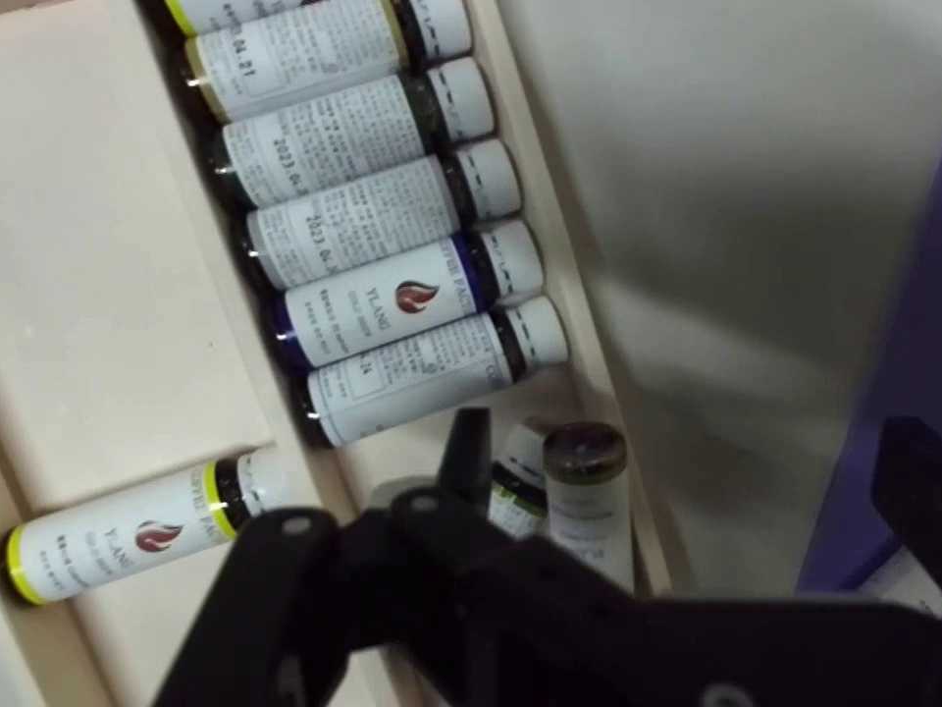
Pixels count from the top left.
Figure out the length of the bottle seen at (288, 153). 7.8 cm
